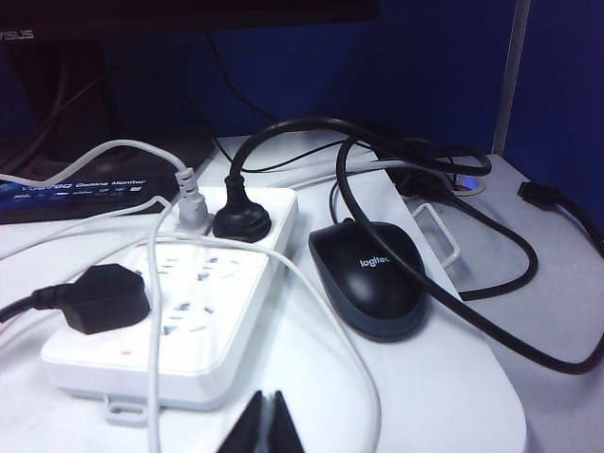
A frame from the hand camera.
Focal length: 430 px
Q1. How far away does the surface at [15, 357] sit from the point where this was shot? Give it in millimetres. Return JSON.
A1. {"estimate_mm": 231}

Q2. Quick one: depth of the surface at [197, 35]? Give it in millimetres. Return JSON.
A2. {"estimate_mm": 489}

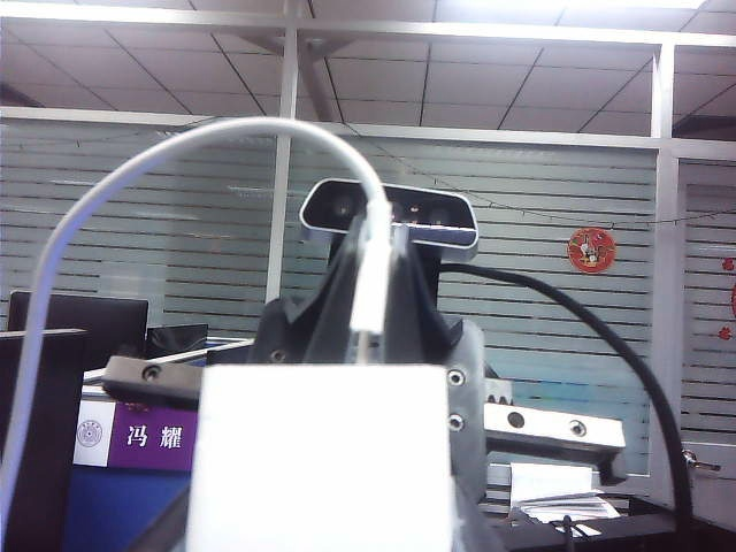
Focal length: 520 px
Q3. How far away does the surface at [308, 518] sit from the point where this was shot? Give it in millimetres. Return JSON.
A3. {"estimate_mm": 81}

Q4. Quick one: depth of the surface at [200, 474]? Give it in millimetres. Return JSON.
A4. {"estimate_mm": 81}

